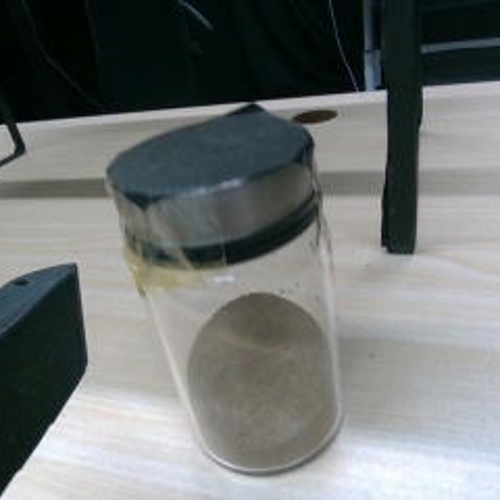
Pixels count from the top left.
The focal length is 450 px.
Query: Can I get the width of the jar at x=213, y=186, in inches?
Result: 2.1
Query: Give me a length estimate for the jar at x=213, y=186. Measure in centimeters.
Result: 11.3
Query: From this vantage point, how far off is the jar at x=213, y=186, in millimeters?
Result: 98
